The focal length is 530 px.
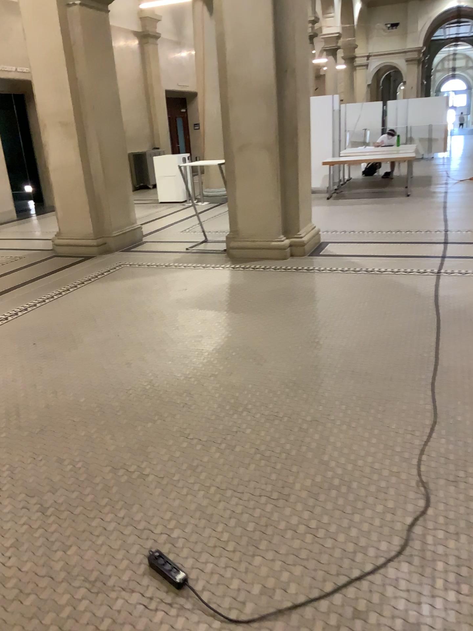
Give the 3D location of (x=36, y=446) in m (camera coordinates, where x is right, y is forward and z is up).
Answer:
(-1.03, 2.74, -0.71)

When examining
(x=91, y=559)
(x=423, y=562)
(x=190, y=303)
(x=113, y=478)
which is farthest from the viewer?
(x=190, y=303)

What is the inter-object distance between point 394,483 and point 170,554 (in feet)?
3.23

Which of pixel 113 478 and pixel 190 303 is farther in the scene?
pixel 190 303

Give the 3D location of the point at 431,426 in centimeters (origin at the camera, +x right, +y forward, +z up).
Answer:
(98, 264, -59)

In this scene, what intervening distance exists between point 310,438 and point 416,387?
81cm

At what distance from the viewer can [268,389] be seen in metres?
3.15

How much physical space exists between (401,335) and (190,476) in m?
2.00

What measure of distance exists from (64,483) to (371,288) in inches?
127

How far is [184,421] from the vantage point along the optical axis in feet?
9.40

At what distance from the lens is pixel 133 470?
2.48 m

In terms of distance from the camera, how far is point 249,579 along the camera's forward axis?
1.85 m

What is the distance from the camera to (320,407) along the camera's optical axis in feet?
9.55

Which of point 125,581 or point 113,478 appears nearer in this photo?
point 125,581

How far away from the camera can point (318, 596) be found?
176 cm

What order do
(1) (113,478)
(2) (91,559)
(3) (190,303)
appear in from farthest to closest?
(3) (190,303) → (1) (113,478) → (2) (91,559)

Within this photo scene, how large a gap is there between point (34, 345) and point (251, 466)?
235 centimetres

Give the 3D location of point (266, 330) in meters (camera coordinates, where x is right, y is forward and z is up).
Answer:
(0.23, 4.04, -0.17)

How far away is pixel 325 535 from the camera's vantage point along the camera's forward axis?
2.01 meters

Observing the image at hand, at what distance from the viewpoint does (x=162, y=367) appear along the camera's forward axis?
139 inches

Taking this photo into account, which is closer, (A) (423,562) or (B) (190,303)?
(A) (423,562)

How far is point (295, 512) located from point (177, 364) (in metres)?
1.62

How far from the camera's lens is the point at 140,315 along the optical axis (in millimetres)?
4562
